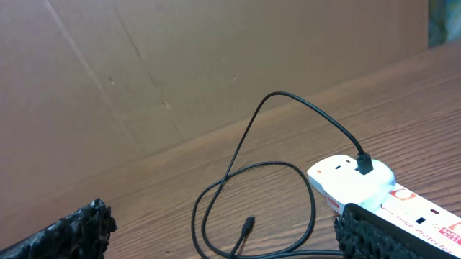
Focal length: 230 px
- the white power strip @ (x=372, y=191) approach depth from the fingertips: 0.114m
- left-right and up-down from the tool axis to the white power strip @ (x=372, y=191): 0.142m to the right / 0.081m down
